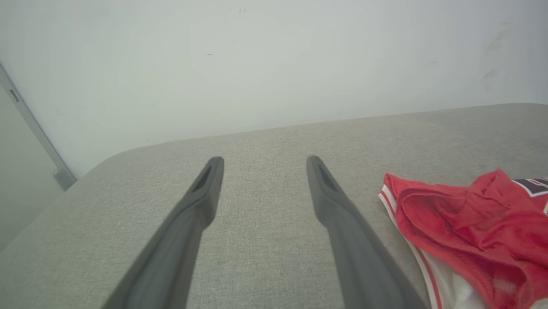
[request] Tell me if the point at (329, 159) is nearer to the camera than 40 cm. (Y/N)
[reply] Y
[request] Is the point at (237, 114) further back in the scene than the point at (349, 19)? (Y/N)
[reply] Y
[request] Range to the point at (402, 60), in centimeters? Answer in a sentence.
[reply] Measured from the camera, the point at (402, 60) is 60.5 cm away.
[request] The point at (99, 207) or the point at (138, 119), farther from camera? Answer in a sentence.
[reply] Depth comparison of the point at (99, 207) and the point at (138, 119): the farther is the point at (138, 119).
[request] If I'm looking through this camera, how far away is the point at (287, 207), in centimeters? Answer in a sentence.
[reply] The estimated depth of the point at (287, 207) from the camera is 25.9 cm.
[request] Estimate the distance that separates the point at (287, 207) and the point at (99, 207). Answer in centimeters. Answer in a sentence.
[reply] The direct distance between the point at (287, 207) and the point at (99, 207) works out to 29.0 cm.
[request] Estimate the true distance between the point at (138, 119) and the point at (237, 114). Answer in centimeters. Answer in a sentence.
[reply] In the real scene, the point at (138, 119) and the point at (237, 114) are separated by 31.9 cm, point to point.
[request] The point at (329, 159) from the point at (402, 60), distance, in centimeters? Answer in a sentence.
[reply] The straight-line distance between the point at (329, 159) and the point at (402, 60) is 48.4 cm.
